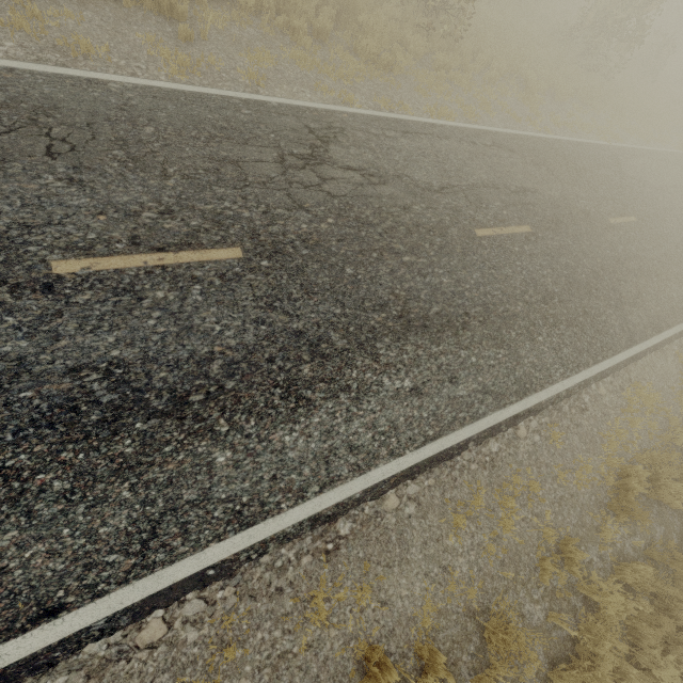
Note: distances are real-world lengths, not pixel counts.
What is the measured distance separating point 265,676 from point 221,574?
1.08 metres

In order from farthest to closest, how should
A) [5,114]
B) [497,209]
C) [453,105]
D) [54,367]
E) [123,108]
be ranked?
[453,105] > [497,209] > [123,108] > [5,114] > [54,367]

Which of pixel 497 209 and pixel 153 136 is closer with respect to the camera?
pixel 153 136

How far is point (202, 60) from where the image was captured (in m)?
6.73

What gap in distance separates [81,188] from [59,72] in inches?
93.9

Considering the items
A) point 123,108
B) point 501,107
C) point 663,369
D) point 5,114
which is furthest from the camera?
point 501,107

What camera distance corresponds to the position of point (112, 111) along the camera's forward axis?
526 centimetres

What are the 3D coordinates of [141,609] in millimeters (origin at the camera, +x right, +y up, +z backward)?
(-1936, -2597, -3305)

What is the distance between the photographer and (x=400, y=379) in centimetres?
532

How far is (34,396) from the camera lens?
3494 millimetres

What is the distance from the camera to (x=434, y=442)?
5188 millimetres

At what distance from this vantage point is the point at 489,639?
13.9 ft

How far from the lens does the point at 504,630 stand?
444 centimetres

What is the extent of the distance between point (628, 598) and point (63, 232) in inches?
395

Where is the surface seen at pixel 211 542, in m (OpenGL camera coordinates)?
(-1.39, -2.16, -3.66)

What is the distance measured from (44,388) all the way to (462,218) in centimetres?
770

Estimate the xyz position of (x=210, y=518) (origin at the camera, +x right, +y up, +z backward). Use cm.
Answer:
(-143, -193, -373)

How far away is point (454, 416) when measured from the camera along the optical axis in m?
5.49

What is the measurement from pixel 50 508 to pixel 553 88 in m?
19.5

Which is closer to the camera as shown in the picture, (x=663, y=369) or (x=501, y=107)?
(x=663, y=369)

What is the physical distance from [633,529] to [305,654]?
6259 millimetres

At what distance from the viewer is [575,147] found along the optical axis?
11914mm

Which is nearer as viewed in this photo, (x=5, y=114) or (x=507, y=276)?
(x=5, y=114)
